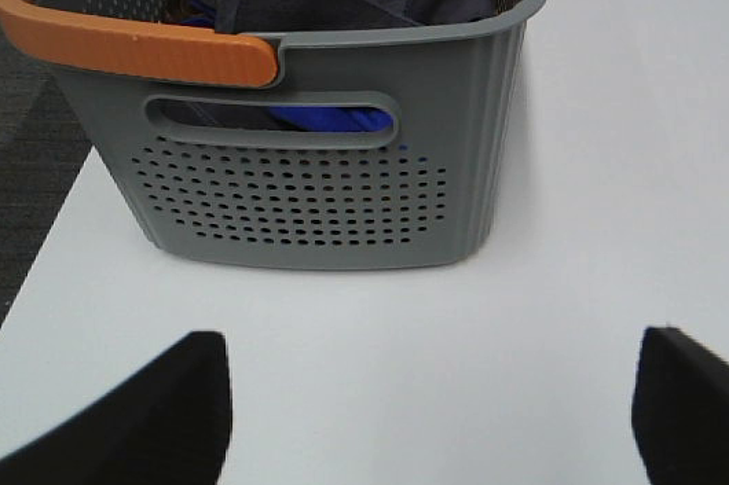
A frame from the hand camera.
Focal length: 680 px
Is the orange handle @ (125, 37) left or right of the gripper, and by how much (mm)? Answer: 125 to the left
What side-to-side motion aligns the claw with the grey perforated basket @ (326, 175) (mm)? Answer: 53 to the left
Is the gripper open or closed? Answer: The gripper is open.
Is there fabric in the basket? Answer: Yes, there is fabric in the basket.
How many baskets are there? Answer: There is one basket.
